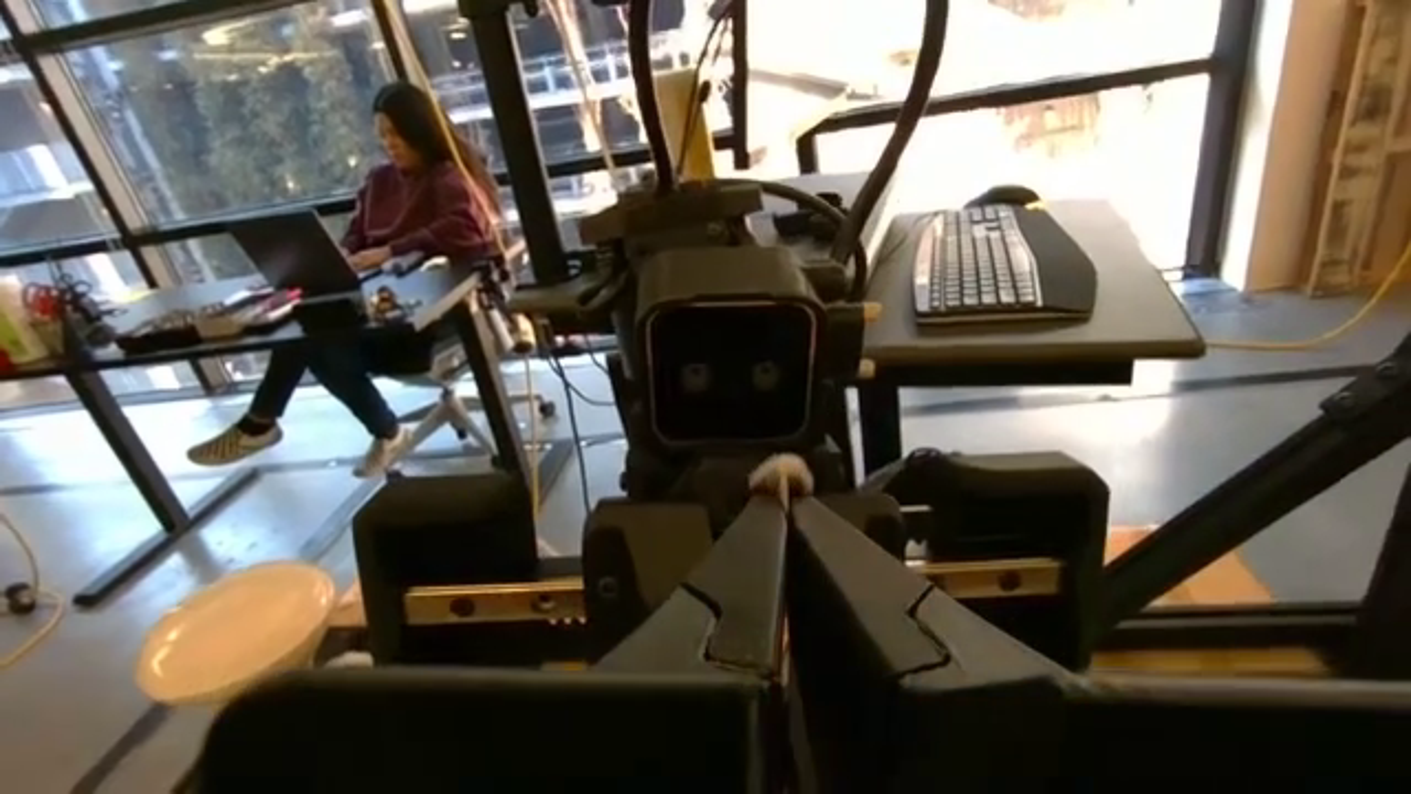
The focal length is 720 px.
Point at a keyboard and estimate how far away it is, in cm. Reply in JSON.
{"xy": [982, 274], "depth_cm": 86.4}
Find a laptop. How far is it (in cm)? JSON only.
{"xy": [287, 243], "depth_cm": 204.7}
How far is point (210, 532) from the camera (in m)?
2.541
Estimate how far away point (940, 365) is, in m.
0.761
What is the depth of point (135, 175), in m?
3.337
